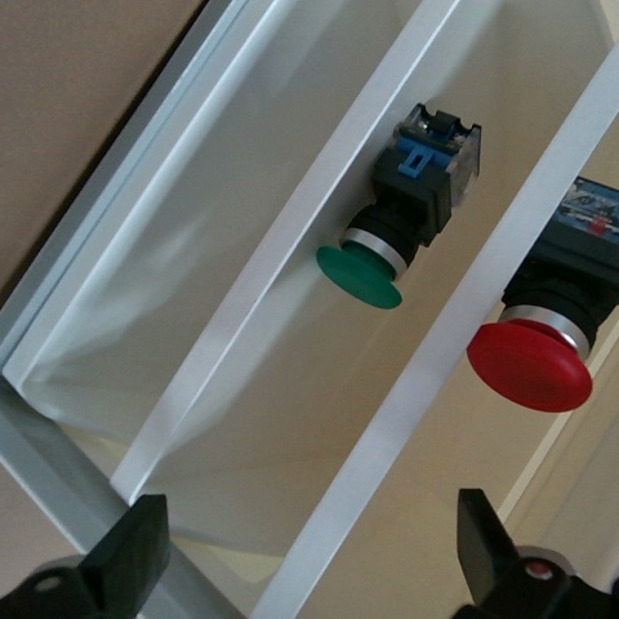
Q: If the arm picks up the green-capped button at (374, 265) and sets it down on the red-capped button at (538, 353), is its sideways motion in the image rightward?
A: Yes.
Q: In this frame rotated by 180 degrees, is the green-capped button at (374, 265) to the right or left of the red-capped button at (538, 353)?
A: Right.
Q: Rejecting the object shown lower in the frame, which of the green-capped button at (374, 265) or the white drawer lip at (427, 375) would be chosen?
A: The green-capped button.
